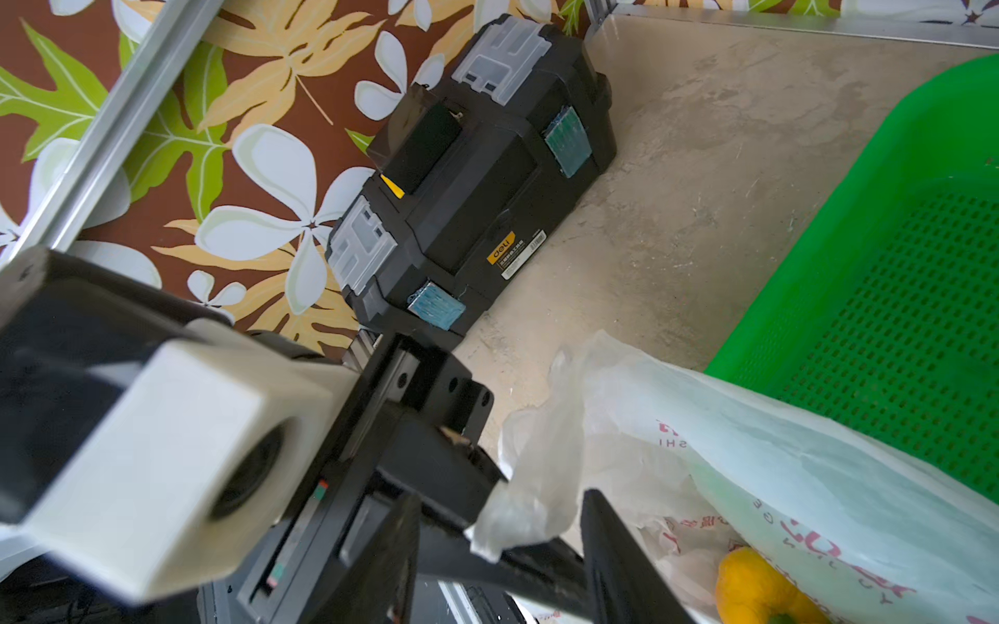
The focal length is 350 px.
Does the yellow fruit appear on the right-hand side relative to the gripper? Yes.
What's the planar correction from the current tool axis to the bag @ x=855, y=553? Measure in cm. Right by 15.9 cm; down by 7.2 cm.
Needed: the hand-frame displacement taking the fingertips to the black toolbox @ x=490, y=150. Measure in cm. Left by 1.1 cm; up by 6.3 cm; forward by 36.6 cm.
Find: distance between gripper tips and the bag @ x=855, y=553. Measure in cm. 17.8 cm.
